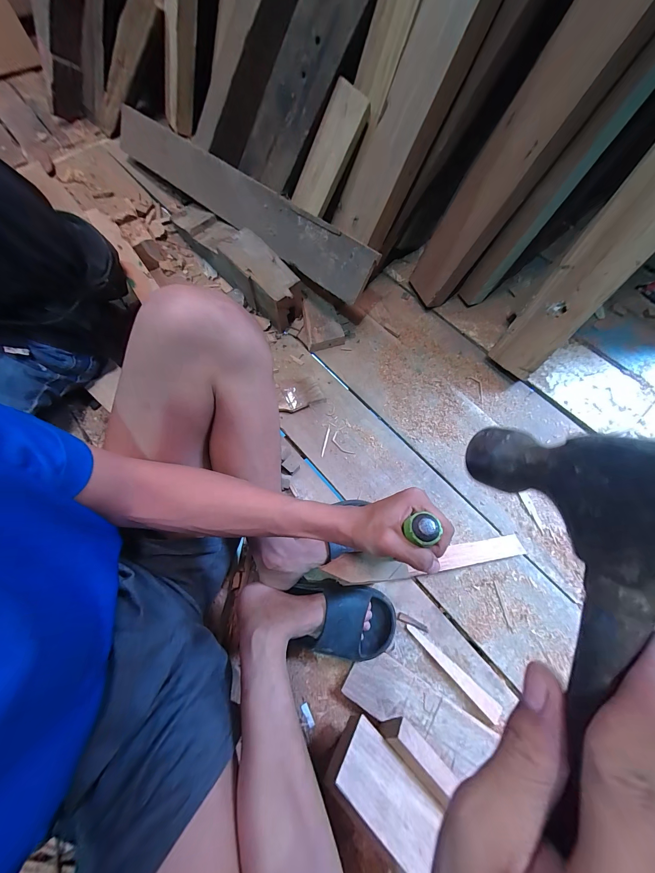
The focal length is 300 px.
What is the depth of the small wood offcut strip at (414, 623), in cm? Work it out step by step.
Edge pixels: (397, 614), (427, 631)
Actual size ≈ 6.3 cm
Size in pixels = √((427 - 397)² + (631 - 614)²) = 34 px
Depth = focal length × actual size / size in pixels = 300 × 6.3 / 34 = 55.6 cm
